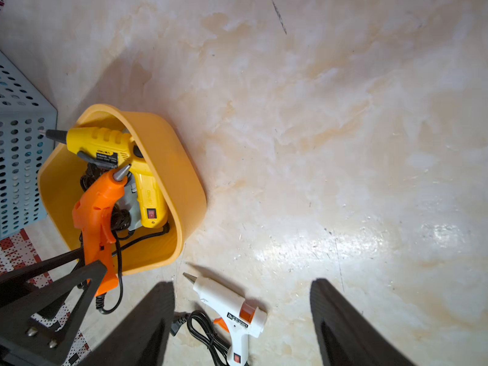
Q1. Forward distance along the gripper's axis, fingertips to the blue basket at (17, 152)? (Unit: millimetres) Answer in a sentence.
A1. Along the gripper's pointing direction, the blue basket at (17, 152) lies ahead of the fingertips by 233 mm.

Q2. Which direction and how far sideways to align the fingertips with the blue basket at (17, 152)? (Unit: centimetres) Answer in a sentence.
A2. To line the gripper up with the blue basket at (17, 152), it needs to move 34.2 cm left.

